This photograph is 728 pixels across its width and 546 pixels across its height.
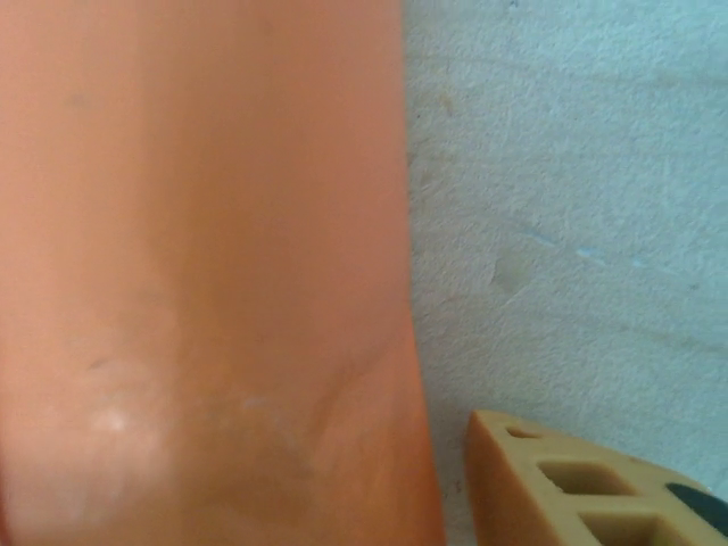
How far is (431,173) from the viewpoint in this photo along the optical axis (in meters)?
0.092

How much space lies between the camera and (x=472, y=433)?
3.65 inches

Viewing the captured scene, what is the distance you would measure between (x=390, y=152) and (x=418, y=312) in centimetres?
3.3

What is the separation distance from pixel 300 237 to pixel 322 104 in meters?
0.024

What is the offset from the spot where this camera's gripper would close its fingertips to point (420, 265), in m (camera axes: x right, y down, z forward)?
(0.012, -0.035, 0.000)

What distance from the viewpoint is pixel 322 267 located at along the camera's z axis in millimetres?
76

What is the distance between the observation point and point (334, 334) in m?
0.077

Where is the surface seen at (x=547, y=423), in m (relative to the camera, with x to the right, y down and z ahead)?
(0.037, 0.031, 0.089)

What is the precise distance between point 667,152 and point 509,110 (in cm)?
2.8

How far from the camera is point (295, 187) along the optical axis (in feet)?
0.243

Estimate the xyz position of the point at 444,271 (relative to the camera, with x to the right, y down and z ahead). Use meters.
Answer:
(0.017, 0.000, 0.093)

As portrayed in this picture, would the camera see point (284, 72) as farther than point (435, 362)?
No

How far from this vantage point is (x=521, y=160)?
0.282 feet

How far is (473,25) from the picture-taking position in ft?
0.283

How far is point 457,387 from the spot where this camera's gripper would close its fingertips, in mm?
22

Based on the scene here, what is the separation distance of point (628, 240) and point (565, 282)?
13 mm

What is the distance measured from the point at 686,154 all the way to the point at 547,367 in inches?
1.80

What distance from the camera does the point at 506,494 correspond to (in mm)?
74

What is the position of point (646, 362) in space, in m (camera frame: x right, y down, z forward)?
(0.053, 0.017, 0.083)

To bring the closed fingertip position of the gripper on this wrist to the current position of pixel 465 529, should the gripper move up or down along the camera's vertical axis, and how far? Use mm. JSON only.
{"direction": "down", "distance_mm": 22}

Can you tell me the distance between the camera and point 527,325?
0.291ft
